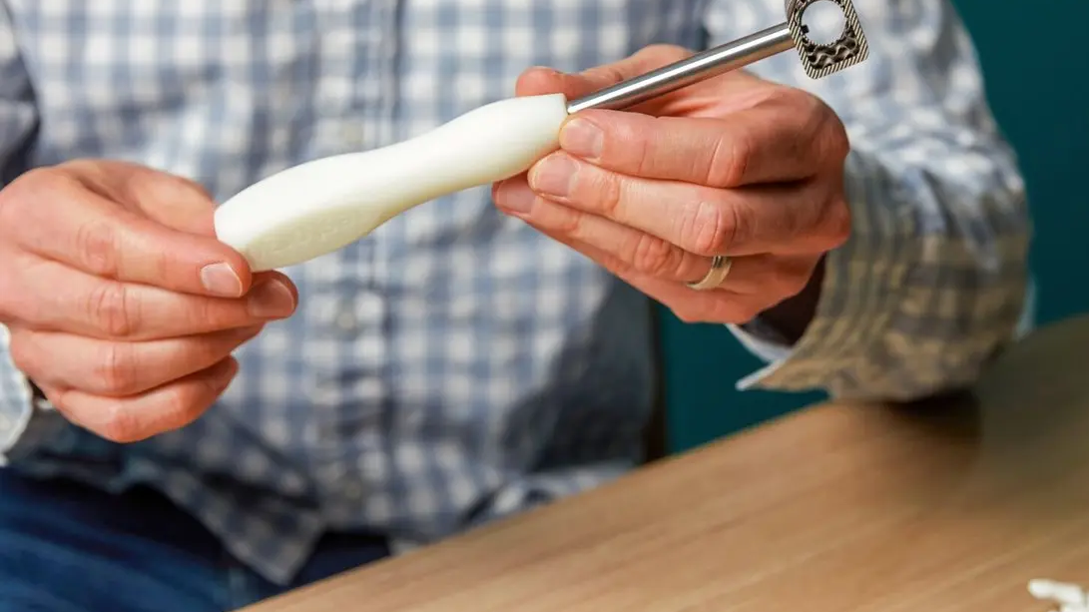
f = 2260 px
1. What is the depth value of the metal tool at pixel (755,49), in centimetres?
73.7
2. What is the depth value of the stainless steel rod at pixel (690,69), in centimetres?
74.2
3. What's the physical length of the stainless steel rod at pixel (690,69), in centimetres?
7.8
